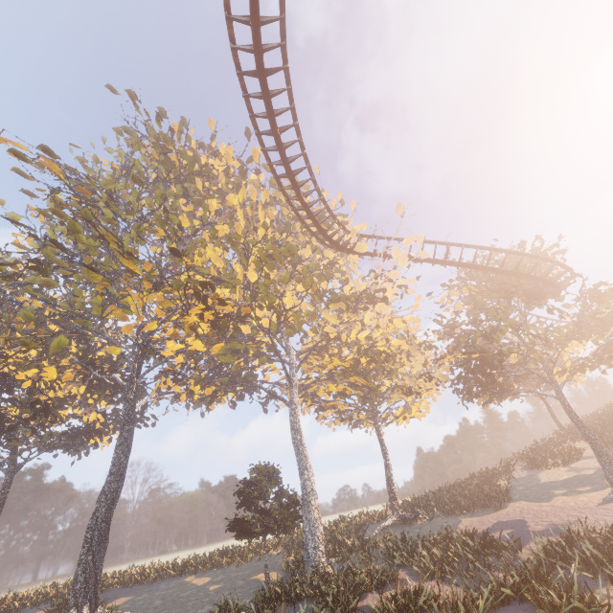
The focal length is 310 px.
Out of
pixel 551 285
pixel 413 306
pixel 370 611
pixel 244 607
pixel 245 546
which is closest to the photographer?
pixel 370 611

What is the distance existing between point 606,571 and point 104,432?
1498 inches

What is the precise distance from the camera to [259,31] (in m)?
11.6

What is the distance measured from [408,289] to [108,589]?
108 ft

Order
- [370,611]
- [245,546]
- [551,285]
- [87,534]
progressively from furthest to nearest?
[245,546] → [551,285] → [87,534] → [370,611]

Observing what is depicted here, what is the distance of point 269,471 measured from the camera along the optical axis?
68.0 ft

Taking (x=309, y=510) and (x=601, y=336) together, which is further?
(x=601, y=336)

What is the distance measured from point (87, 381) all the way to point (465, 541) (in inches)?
1388

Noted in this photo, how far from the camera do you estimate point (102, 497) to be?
64.1 feet

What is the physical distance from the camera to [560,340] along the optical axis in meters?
21.9

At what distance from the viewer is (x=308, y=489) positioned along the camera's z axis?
2086 centimetres

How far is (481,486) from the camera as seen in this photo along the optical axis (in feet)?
93.5

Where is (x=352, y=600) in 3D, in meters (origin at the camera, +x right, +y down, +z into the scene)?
(2.15, 13.57, 14.17)

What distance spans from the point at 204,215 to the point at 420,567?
75.6 feet

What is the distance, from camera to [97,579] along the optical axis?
17.7m

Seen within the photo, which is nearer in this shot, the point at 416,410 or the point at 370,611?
the point at 370,611

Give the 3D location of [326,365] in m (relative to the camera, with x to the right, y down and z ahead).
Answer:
(2.27, 6.80, 35.38)

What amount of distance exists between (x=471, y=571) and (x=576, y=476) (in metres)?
18.8

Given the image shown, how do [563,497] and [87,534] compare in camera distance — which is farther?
[563,497]

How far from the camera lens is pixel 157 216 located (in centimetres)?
2053

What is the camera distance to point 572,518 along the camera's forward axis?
58.3 ft

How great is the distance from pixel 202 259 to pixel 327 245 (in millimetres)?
9681

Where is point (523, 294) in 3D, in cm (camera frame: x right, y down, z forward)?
(1749, -96, 2470)
